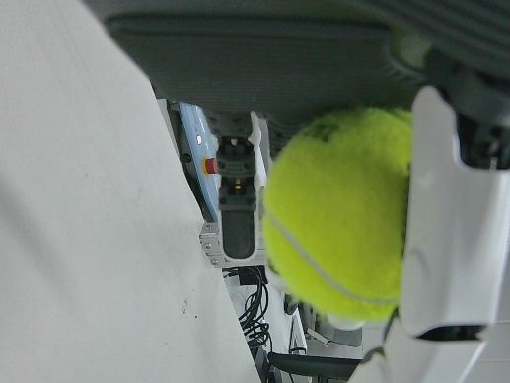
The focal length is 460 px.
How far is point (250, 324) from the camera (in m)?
1.038
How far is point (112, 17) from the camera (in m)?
0.076
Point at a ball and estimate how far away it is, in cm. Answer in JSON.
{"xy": [341, 211], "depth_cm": 10.1}
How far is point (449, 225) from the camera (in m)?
0.078
